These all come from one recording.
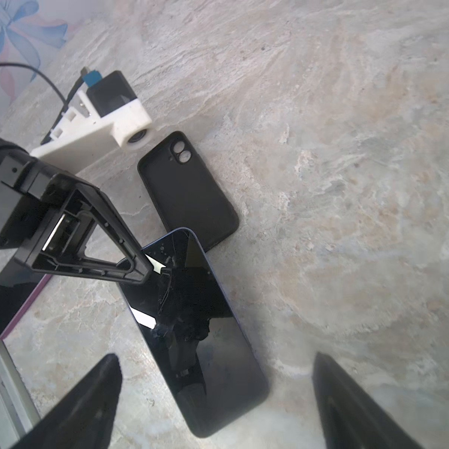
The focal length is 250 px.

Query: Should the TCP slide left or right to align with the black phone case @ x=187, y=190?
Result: left
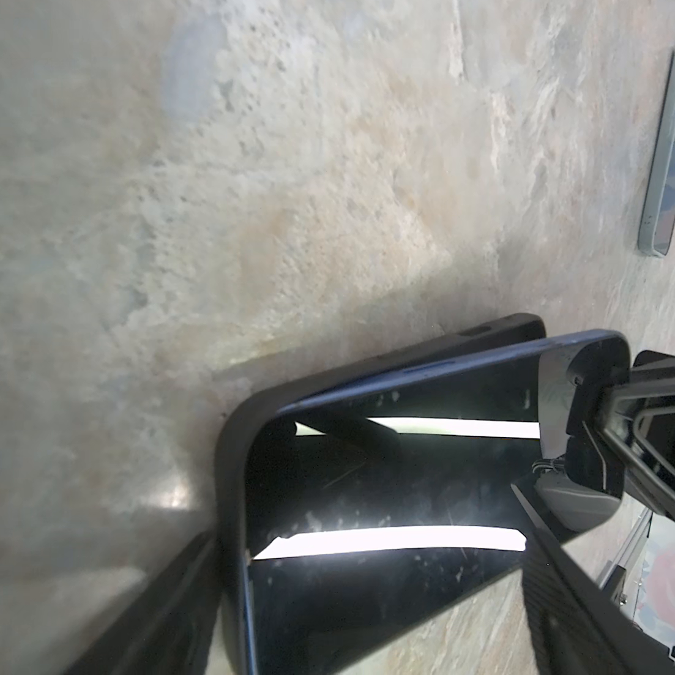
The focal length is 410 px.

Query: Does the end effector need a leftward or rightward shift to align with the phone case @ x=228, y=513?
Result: left
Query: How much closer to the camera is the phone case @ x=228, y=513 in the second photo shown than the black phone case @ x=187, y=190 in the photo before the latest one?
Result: 20.6 cm
